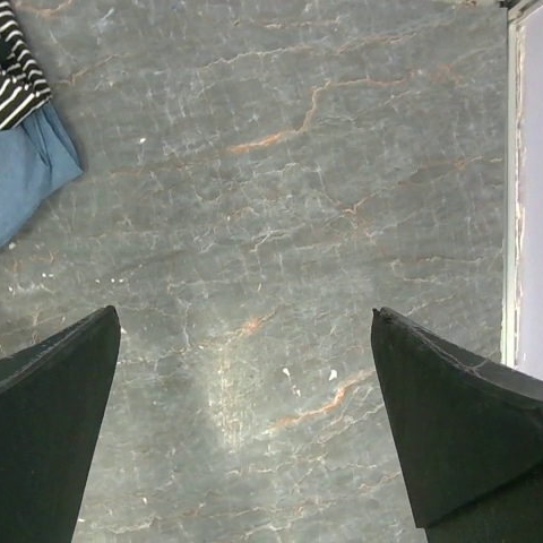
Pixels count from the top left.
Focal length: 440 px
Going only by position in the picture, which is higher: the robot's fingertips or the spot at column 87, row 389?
the robot's fingertips
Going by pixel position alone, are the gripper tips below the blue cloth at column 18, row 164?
yes
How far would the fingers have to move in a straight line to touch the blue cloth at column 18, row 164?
29.4 centimetres
